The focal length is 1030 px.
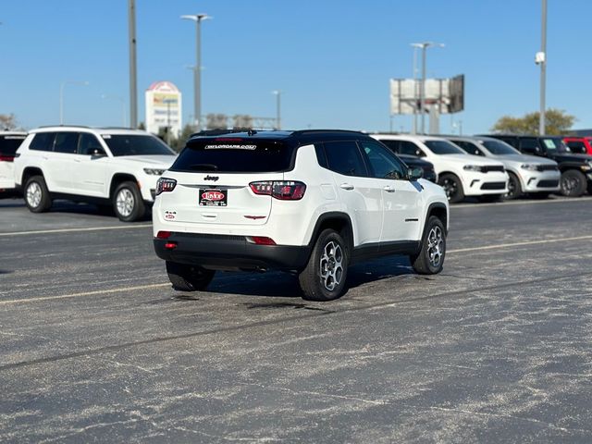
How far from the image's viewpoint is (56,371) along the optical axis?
23.1 ft

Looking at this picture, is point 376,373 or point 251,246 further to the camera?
point 251,246

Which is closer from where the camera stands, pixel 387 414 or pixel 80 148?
pixel 387 414

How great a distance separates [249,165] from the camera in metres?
9.80

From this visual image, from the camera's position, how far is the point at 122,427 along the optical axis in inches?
223

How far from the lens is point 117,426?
5676 mm

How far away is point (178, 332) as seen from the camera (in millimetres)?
8445

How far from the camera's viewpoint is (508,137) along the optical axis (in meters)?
32.8

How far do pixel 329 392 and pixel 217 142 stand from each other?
4192 mm

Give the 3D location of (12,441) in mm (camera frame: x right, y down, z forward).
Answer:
(-1478, 1145, 5387)

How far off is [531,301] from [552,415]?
437 centimetres

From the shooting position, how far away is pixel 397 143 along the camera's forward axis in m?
27.6

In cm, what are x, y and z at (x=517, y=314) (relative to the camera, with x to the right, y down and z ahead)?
(201, 84, 938)

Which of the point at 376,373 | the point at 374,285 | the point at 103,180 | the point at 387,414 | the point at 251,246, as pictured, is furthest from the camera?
the point at 103,180

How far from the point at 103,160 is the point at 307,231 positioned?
11427 millimetres

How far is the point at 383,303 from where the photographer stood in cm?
1002

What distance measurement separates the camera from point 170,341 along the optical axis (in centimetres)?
805

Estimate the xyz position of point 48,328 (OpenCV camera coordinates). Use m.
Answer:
(-2.06, 0.89, 8.59)

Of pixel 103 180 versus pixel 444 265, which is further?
pixel 103 180

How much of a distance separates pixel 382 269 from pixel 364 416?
6947mm

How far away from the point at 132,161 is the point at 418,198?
9.27 meters

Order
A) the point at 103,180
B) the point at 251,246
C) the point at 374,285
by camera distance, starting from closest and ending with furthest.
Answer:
the point at 251,246 → the point at 374,285 → the point at 103,180

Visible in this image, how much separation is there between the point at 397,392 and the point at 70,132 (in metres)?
16.3
